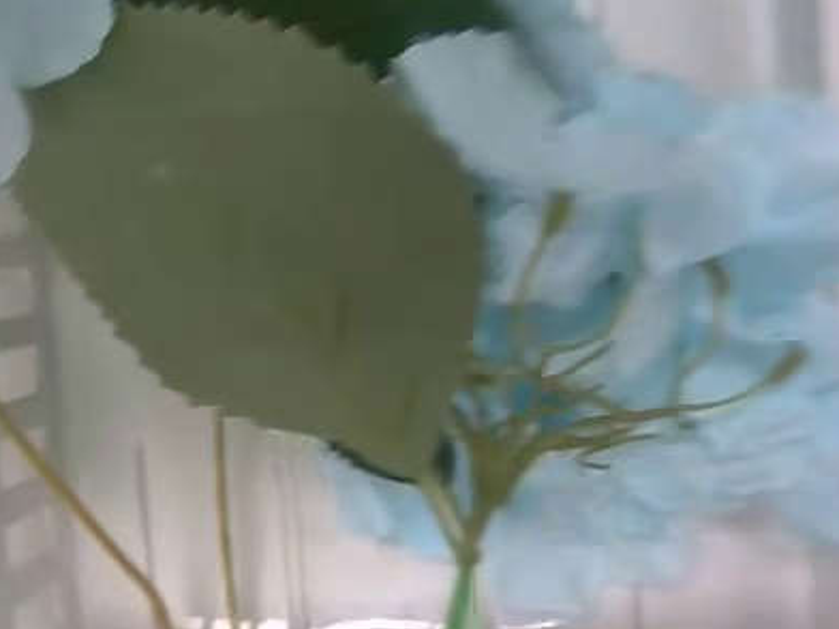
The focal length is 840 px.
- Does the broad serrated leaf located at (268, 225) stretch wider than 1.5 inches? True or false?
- true
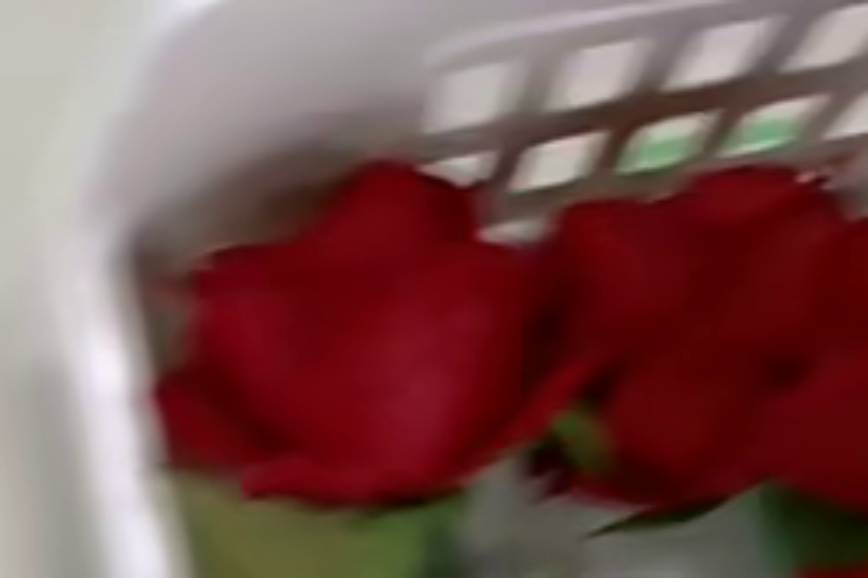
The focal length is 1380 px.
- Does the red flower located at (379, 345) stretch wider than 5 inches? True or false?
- false
